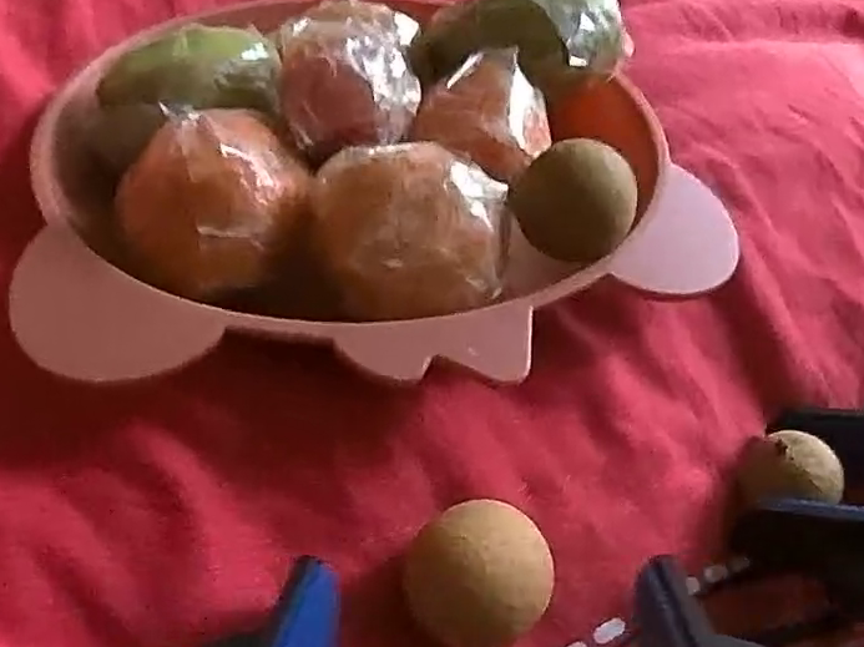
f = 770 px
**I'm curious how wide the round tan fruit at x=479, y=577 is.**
0.03 m.

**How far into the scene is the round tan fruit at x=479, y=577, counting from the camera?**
0.12 m.

